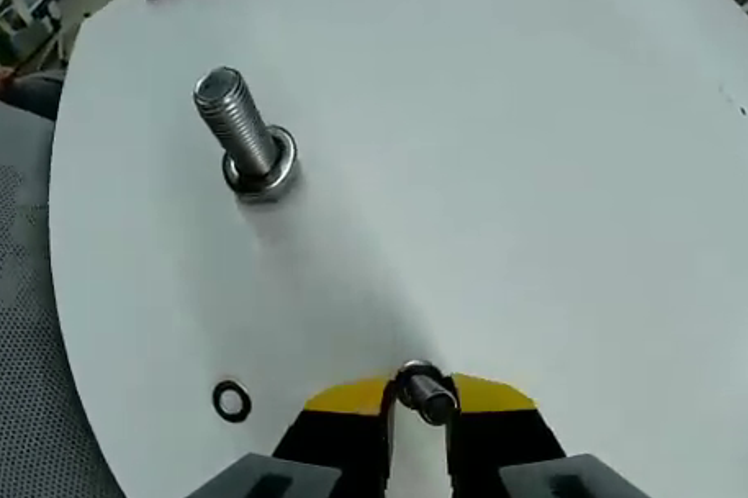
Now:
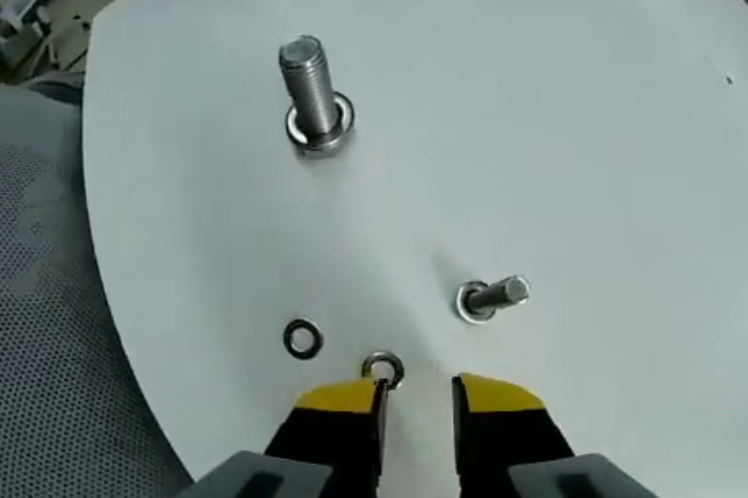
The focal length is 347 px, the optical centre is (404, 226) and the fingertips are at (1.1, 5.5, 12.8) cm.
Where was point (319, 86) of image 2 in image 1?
[246, 123]
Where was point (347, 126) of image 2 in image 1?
[290, 165]
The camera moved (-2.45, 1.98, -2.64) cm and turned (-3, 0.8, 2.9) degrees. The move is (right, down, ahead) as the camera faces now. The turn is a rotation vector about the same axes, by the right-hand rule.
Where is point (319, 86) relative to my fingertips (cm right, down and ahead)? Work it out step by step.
Same point in image 1: (246, 123)
Lens distortion: too large to triangulate
Estimated depth ≈ 13.5 cm
Right of the camera ≈ -3.6 cm
Down from the camera ≈ -5.9 cm
Offset = (right, down, depth) - fingertips = (-3.6, -5.9, 13.5) - (1.1, 5.5, 12.8) = (-4.7, -11.4, 0.7) cm
Would closing now pinch that exact spot? no
